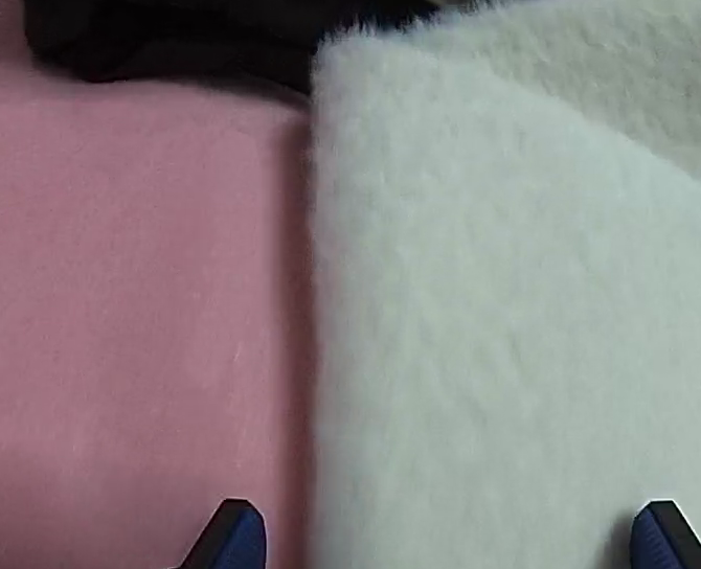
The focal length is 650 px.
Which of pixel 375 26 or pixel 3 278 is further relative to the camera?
pixel 375 26

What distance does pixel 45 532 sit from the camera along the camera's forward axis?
0.388 ft

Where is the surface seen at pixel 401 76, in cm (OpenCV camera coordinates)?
(1.2, -5.3, 15.8)

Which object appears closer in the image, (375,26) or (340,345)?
(340,345)

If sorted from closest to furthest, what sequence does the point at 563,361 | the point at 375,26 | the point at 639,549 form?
the point at 639,549 < the point at 563,361 < the point at 375,26

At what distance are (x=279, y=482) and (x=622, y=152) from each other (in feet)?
0.398

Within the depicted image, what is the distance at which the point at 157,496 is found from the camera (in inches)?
4.99

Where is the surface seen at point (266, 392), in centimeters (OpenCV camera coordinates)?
(-1.9, 2.4, 14.0)

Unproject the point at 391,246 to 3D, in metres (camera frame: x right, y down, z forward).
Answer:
(0.009, -0.008, 0.142)

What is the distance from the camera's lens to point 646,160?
0.162m

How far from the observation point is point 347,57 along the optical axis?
163 millimetres

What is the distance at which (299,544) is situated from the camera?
0.126 meters

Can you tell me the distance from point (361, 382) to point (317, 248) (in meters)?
0.034

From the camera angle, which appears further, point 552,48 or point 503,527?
point 552,48

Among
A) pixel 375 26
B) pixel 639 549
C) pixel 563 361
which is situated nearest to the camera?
pixel 639 549

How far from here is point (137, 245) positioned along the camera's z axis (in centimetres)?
15.0

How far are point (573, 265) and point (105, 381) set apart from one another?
0.362 feet

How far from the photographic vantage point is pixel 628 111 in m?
0.161

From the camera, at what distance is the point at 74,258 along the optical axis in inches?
5.71

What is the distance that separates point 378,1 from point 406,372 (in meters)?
0.106

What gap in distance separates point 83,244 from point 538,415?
0.370 feet

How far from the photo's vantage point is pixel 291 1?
0.169 m

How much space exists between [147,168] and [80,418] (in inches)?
2.56
